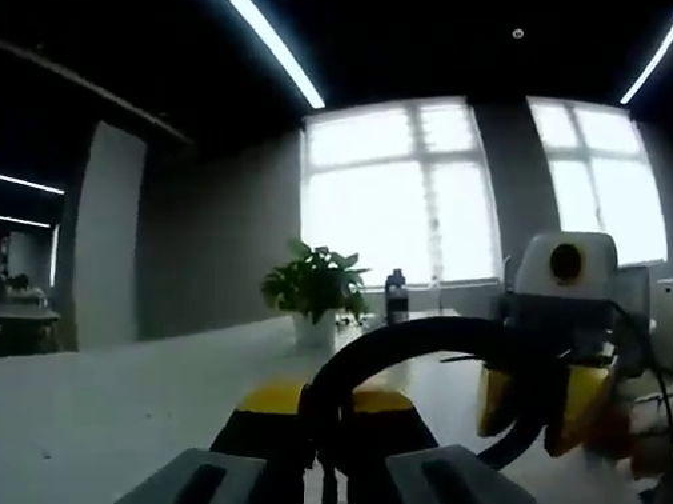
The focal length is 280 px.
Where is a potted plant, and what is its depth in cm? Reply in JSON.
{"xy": [315, 290], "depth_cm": 89.0}
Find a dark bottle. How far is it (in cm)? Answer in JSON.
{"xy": [397, 296], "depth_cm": 83.9}
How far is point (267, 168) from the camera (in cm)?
271.4
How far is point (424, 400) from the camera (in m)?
0.413
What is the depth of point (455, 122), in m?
2.189
